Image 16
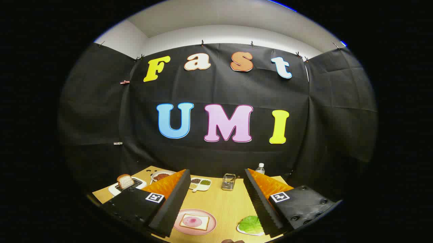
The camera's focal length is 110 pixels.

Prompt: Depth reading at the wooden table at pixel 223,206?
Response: 17.3 in

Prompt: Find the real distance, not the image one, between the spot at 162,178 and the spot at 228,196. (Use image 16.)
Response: 19.0 in

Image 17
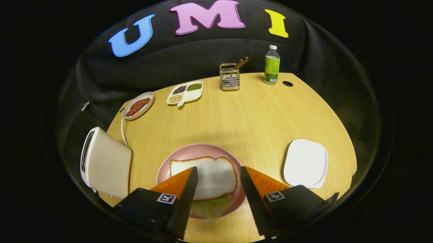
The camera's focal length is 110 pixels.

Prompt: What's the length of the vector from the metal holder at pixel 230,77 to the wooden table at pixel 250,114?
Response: 7.7 in

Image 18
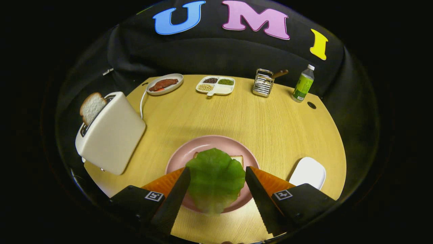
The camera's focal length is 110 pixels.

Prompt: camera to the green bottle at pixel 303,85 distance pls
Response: 13.0 in

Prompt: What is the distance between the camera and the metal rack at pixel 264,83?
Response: 15.1 in

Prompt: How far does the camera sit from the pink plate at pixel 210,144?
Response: 10.5 in

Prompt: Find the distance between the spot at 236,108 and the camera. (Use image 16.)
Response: 31.1 in

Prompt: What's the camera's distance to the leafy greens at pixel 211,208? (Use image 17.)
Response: 6.4 in

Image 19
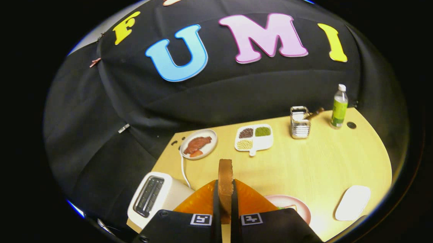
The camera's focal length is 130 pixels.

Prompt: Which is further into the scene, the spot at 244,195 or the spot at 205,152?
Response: the spot at 205,152

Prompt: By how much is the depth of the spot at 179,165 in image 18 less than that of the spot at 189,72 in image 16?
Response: 22.7 in

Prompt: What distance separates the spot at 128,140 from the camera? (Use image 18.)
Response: 9.1 in

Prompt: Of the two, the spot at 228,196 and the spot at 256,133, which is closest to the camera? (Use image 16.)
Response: the spot at 228,196

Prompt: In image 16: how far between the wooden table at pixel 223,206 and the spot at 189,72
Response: 43.2 in

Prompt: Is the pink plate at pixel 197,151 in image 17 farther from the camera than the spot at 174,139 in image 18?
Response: no

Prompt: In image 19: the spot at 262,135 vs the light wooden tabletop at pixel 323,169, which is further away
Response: the spot at 262,135

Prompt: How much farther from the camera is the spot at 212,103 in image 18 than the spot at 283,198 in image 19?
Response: 6.8 in

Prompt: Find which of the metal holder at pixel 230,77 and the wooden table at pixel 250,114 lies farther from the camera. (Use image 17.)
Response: the metal holder

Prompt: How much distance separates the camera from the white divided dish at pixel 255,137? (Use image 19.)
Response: 19.4 in

